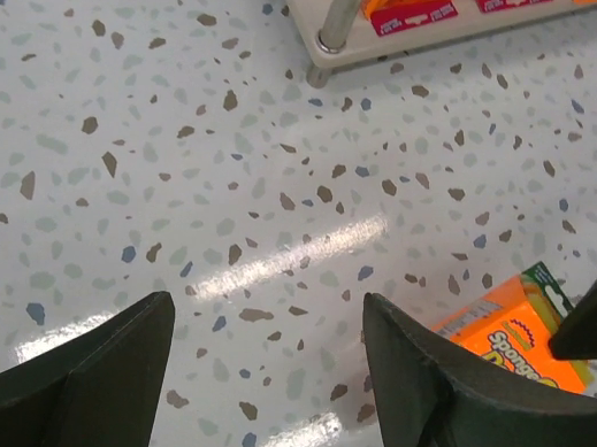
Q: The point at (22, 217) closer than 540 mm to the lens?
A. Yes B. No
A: A
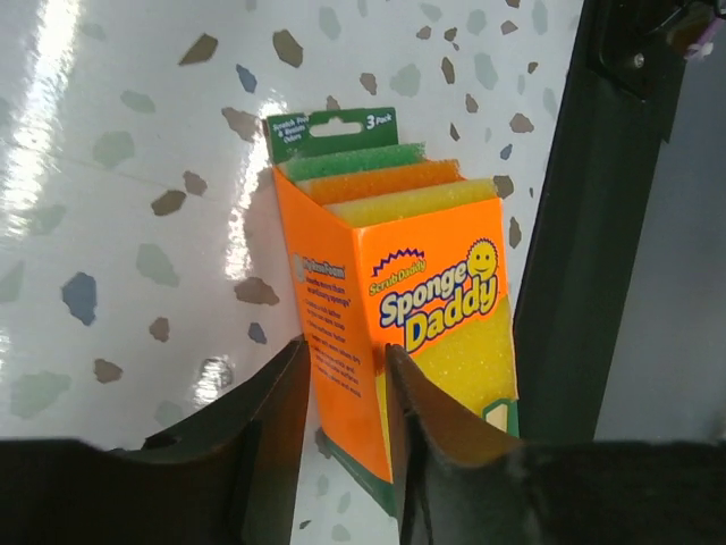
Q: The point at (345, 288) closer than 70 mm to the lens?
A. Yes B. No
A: B
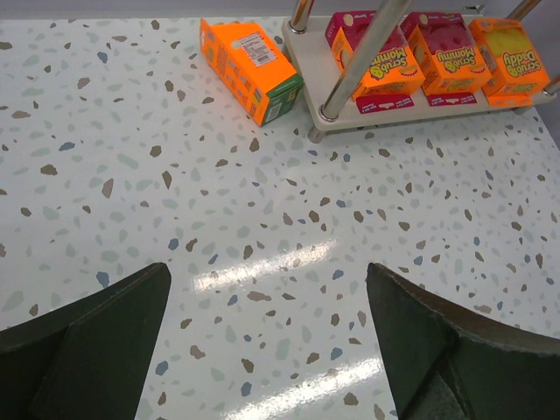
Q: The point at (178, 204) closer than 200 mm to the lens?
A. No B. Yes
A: A
